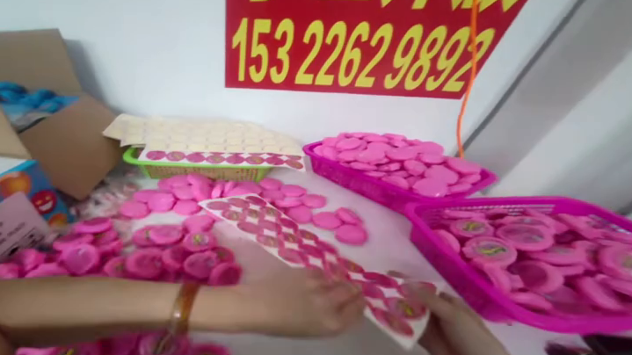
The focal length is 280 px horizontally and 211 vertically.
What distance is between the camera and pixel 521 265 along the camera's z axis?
0.447m

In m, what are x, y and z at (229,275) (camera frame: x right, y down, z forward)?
(-0.120, 0.186, 0.366)

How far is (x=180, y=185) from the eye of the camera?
54.9 centimetres

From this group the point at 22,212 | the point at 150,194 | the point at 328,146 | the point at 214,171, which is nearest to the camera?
the point at 22,212

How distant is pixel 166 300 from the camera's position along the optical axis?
21.0cm

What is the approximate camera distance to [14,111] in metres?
0.371

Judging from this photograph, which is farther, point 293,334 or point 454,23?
point 454,23

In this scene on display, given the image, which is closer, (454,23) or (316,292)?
(316,292)

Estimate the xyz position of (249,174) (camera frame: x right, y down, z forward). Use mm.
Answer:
(-151, -9, 621)

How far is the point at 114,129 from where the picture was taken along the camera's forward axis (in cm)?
55.9

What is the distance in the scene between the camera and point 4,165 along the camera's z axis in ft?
1.138

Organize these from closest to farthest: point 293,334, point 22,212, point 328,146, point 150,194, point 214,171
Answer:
1. point 293,334
2. point 22,212
3. point 150,194
4. point 214,171
5. point 328,146

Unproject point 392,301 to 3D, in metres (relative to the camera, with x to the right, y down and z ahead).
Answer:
(0.083, 0.185, 0.332)

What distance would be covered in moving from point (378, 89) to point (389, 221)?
1.475 ft

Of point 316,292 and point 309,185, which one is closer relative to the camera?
point 316,292

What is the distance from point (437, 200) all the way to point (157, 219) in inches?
20.14

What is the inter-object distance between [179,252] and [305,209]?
276mm

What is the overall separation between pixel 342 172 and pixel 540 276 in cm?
37.2

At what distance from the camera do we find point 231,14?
1.926ft

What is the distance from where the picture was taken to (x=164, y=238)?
0.400 metres

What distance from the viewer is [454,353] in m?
0.295

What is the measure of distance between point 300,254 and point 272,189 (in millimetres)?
293

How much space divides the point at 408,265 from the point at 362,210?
0.553 ft
